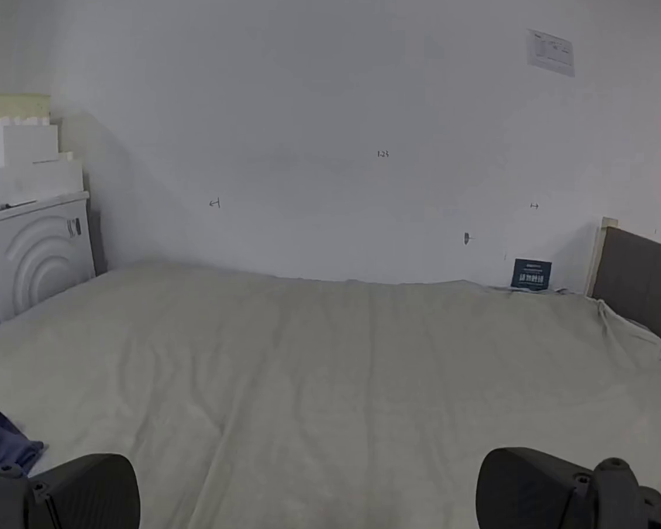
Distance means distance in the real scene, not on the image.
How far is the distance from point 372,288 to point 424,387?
54.8 cm

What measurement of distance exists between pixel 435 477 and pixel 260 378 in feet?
1.183

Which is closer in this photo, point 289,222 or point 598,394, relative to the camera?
point 598,394

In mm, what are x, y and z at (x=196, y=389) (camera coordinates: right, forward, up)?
(-245, 545, -226)

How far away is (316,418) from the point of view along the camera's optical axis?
19.80 inches

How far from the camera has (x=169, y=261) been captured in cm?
134.4

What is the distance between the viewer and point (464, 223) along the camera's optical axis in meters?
1.195

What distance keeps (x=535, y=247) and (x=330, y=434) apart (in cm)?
114.2

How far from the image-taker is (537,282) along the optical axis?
1213mm

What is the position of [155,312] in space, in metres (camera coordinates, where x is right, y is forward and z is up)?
(-0.485, 0.830, -0.127)

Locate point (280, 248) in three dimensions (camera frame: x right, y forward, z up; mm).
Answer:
(-194, 1285, 64)

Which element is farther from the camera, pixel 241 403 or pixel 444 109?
pixel 444 109

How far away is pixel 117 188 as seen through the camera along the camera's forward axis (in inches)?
50.64

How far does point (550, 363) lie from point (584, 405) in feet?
0.521

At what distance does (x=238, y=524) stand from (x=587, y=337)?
3.127 ft

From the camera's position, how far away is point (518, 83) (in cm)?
103.0

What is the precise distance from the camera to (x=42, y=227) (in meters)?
0.940

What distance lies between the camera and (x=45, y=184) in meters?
0.980

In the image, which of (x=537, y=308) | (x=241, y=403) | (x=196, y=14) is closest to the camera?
(x=241, y=403)

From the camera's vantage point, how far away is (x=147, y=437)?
1.359ft

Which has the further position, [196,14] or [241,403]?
[196,14]

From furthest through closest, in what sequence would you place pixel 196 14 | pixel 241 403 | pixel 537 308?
pixel 196 14 > pixel 537 308 > pixel 241 403

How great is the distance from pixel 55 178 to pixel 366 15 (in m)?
1.378
